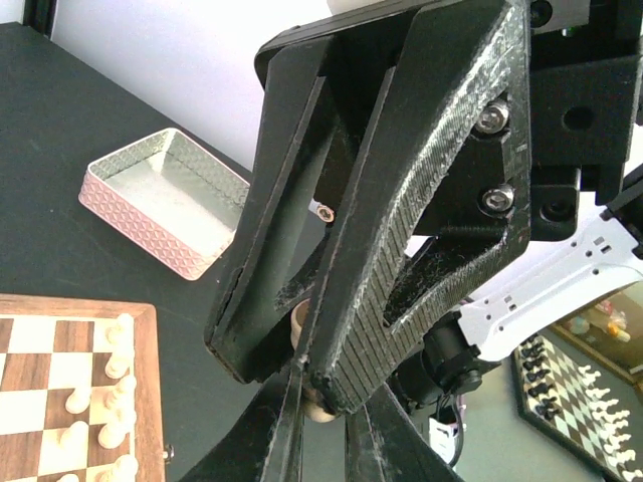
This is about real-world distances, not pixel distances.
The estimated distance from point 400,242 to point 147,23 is 0.734 metres.
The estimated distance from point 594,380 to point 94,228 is 1.074 metres.
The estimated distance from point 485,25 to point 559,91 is 0.037 metres.
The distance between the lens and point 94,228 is 0.447 metres.
